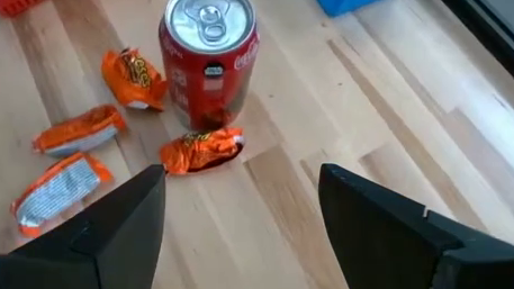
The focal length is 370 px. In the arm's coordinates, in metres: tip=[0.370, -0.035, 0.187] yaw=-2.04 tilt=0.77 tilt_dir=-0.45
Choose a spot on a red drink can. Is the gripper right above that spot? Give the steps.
Red drink can: at (207, 28)
Spot straight below the gripper: (229, 240)
Gap right in the picture ~ -0.016 m
Gap up in the picture ~ 0.109 m
Picture right, in the arm's axes = (cos(yaw), sin(yaw)) = (cos(-2.04), sin(-2.04)) = (-0.452, -0.892)
Picture up, in the arm's axes = (-sin(yaw), cos(yaw)) = (0.892, -0.452)
Move = gap right * picture right + gap up * picture up = -0.016 * (-0.452, -0.892) + 0.109 * (0.892, -0.452) = (0.104, -0.035) m
Target = tip + move = (0.370, -0.035) + (0.104, -0.035) = (0.474, -0.070) m
Length of the move = sqrt(0.104**2 + (-0.035)**2) = 0.110 m
Lined up (within 0.02 m)? 0.110 >= 0.02, so no
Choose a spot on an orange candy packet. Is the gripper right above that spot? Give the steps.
Orange candy packet: at (136, 83)
Spot straight below the gripper: (229, 240)
Gap right in the picture ~ -0.078 m
Gap up in the picture ~ 0.123 m
Picture right, in the arm's axes = (cos(yaw), sin(yaw)) = (cos(-2.04), sin(-2.04)) = (-0.452, -0.892)
Picture up, in the arm's axes = (-sin(yaw), cos(yaw)) = (0.892, -0.452)
Move = gap right * picture right + gap up * picture up = -0.078 * (-0.452, -0.892) + 0.123 * (0.892, -0.452) = (0.145, 0.014) m
Target = tip + move = (0.370, -0.035) + (0.145, 0.014) = (0.515, -0.021) m
Length of the move = sqrt(0.145**2 + 0.014**2) = 0.146 m
Lined up (within 0.02 m)? 0.146 >= 0.02, so no
